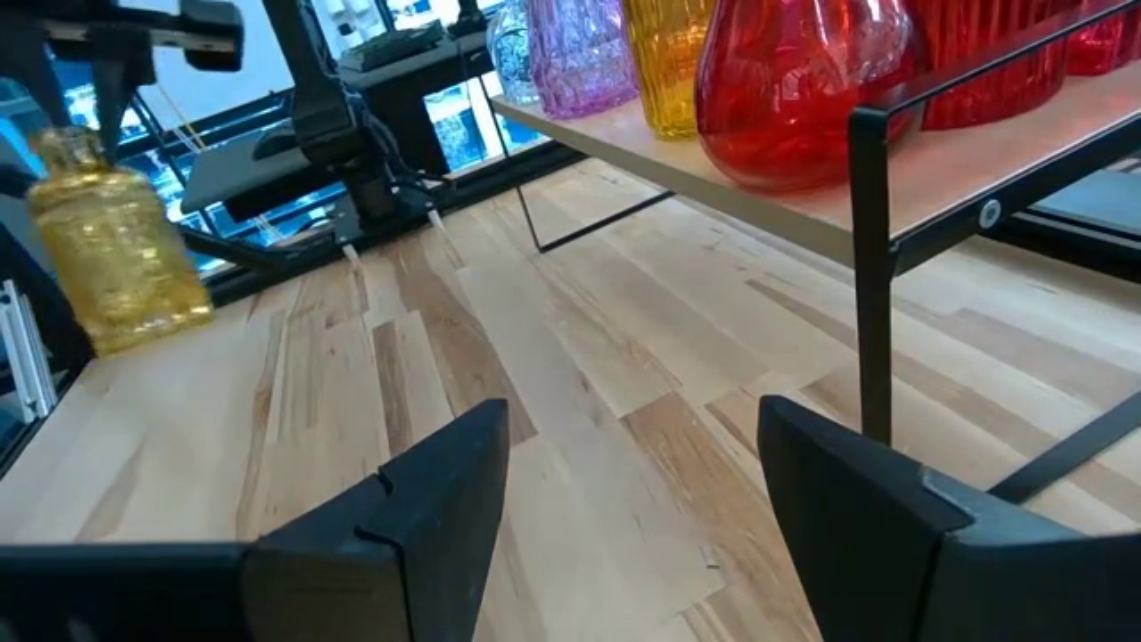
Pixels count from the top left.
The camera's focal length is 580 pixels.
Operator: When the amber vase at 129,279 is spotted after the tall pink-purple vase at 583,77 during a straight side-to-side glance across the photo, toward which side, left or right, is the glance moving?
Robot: left
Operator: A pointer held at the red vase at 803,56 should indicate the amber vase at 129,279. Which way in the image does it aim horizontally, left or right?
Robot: left
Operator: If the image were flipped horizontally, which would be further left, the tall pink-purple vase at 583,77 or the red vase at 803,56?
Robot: the red vase
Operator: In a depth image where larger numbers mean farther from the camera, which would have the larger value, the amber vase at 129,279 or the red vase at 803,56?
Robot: the amber vase
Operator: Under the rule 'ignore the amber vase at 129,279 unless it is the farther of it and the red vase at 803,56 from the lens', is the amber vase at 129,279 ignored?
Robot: no
